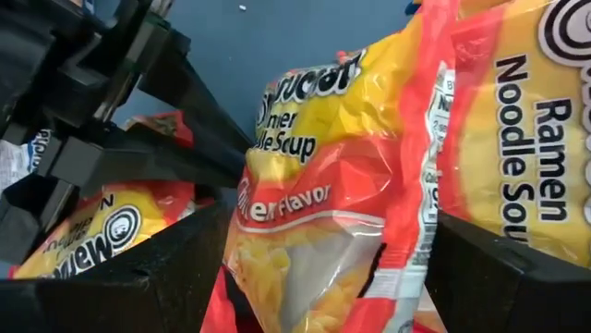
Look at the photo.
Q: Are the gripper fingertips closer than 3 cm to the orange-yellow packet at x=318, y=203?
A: yes
